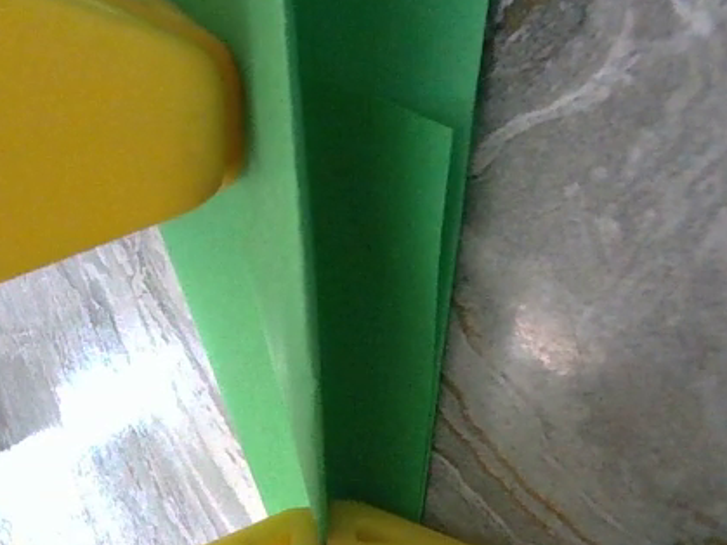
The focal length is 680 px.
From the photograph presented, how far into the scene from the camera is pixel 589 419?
0.066 m

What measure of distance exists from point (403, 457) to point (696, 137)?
49mm

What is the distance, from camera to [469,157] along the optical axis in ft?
0.234

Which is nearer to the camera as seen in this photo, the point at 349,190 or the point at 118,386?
the point at 349,190

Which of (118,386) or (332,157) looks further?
(118,386)

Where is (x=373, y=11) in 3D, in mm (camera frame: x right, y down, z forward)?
(1, -28, 73)

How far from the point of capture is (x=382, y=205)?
0.078 m

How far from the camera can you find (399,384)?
82 mm

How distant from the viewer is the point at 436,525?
8.4 centimetres

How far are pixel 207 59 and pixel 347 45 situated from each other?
0.019m

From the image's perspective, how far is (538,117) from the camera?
0.212ft

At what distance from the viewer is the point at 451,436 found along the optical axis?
80 millimetres

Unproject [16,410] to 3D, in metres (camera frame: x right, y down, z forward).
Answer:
(-0.124, 0.049, 0.233)

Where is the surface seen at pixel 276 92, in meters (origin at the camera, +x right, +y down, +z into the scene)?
(-0.010, -0.020, 0.074)

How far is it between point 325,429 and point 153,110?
49 mm

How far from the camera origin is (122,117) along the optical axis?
0.195ft

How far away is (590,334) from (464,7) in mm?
34

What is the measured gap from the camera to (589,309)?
64 millimetres

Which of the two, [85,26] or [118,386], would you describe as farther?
[118,386]

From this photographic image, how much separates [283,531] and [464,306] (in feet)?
0.113

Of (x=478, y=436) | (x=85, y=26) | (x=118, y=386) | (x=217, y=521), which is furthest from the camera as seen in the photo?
(x=118, y=386)

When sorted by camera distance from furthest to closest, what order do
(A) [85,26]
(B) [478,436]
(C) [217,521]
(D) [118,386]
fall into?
(D) [118,386] → (C) [217,521] → (B) [478,436] → (A) [85,26]

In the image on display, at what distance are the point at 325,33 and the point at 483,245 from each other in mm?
30
